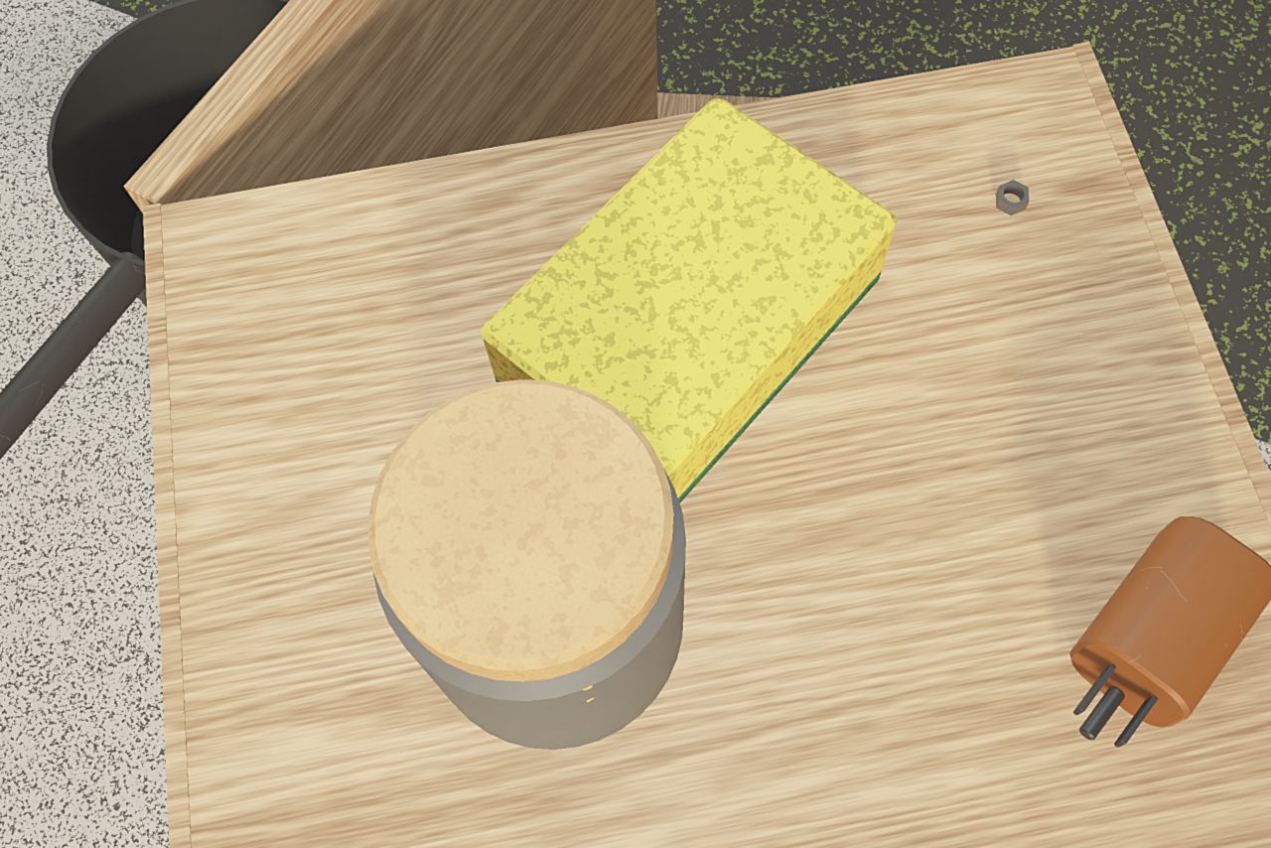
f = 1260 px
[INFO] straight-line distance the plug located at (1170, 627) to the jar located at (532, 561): 17.3 centimeters
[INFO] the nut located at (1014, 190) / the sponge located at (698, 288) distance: 12.4 centimeters
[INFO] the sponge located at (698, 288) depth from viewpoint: 36.8 centimeters
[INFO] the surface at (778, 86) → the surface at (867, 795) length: 165.0 centimeters
